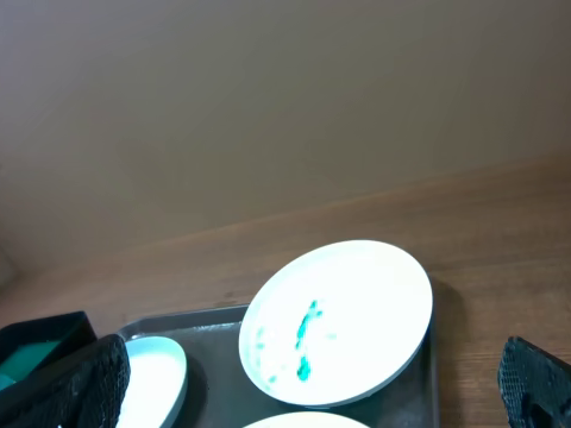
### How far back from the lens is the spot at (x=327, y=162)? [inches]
24.4 inches.

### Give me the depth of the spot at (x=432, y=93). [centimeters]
52.3 centimeters.

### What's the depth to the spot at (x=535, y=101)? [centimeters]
49.1 centimeters.

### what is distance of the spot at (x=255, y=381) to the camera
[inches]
12.7 inches.

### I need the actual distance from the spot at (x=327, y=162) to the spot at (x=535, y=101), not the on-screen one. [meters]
0.304 meters.

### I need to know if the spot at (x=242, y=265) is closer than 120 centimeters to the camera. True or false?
True.

